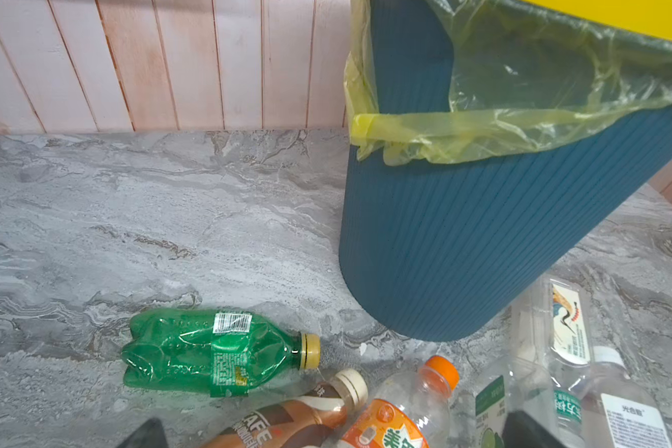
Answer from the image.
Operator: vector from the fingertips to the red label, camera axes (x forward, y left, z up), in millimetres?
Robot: 147, -35, -79
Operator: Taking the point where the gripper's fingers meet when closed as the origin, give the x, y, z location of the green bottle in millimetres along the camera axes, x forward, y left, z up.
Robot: 193, 97, -38
